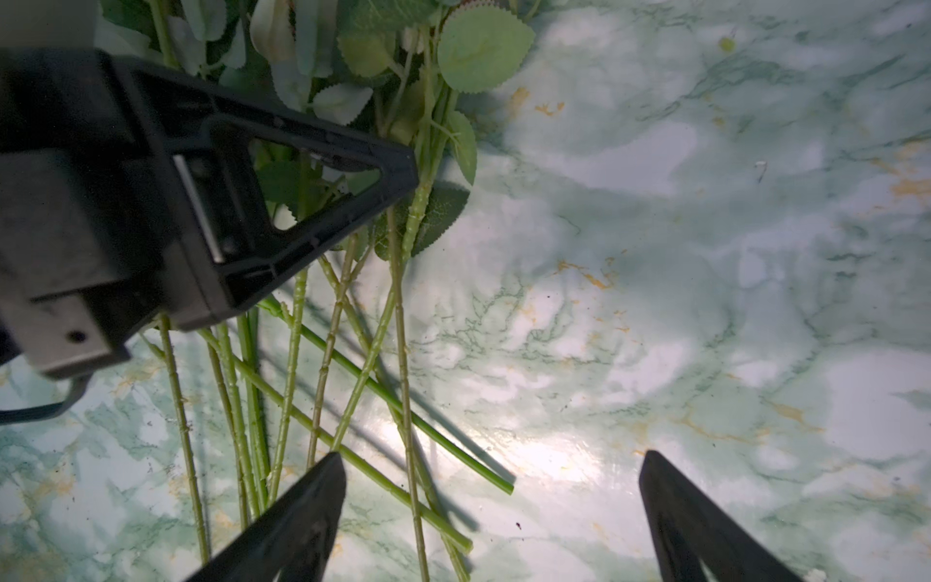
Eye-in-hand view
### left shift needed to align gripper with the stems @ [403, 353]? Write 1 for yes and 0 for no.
1

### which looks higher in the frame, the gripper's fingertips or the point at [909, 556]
The gripper's fingertips.

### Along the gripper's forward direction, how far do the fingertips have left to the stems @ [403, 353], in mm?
83 millimeters.

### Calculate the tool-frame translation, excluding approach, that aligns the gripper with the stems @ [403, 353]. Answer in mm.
46 millimeters left / 25 millimeters down.

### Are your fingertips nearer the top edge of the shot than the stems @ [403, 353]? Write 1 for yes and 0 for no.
0.

